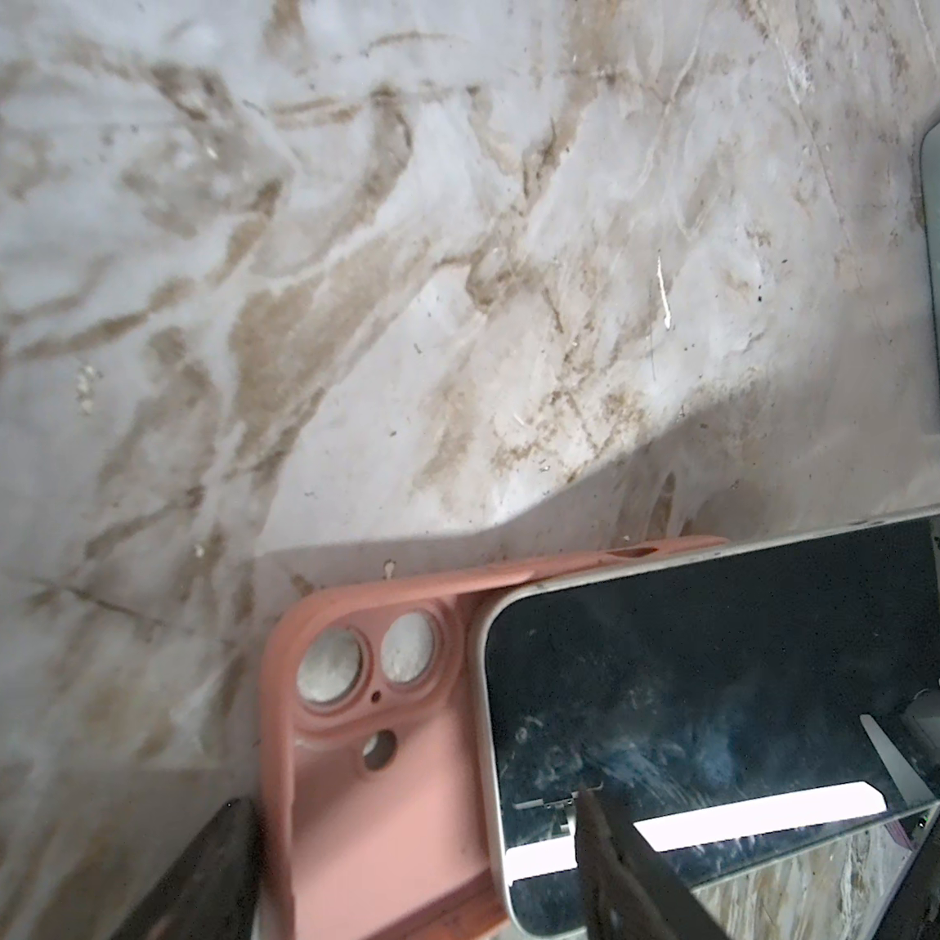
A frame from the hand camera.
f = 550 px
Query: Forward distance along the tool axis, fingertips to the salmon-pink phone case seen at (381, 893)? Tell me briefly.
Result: Still 0.6 centimetres.
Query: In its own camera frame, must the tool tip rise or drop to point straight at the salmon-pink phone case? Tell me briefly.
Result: Head down to aim at the salmon-pink phone case.
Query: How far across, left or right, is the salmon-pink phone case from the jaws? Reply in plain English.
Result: 0.6 centimetres to the left to line up with the salmon-pink phone case.
